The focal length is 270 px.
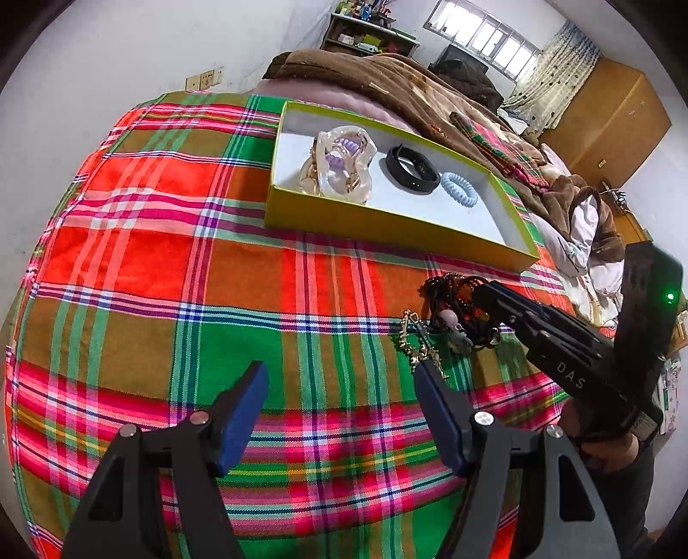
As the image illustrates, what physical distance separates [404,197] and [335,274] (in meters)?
0.12

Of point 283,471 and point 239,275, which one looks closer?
point 283,471

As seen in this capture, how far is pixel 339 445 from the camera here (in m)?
0.12

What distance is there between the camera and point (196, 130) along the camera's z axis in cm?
18.9

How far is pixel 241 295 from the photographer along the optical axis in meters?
0.14

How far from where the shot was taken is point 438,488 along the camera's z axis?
116mm

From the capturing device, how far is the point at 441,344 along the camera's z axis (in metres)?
0.17

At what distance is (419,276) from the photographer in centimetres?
18.9

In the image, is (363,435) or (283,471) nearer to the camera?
(283,471)

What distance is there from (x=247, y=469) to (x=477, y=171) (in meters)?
0.39

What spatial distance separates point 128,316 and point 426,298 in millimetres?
189

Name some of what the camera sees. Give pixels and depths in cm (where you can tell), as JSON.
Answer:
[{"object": "plaid cloth", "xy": [172, 280], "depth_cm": 12.6}, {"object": "black band", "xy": [411, 168]}, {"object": "wooden wardrobe", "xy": [611, 121]}, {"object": "gold chain", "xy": [419, 344]}, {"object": "yellow-green box", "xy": [387, 224], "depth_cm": 17.0}, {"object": "brown blanket", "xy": [387, 82], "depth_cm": 43.0}]

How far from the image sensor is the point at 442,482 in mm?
118

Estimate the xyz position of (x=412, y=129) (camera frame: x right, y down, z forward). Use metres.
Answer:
(0.138, -0.318, 0.419)

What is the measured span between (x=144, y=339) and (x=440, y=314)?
17.7cm

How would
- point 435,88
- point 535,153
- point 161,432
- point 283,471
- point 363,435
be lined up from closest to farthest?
point 161,432 → point 283,471 → point 363,435 → point 435,88 → point 535,153

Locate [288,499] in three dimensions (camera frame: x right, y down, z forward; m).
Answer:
(-0.024, 0.095, 0.095)

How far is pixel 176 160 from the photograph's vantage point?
16.4cm
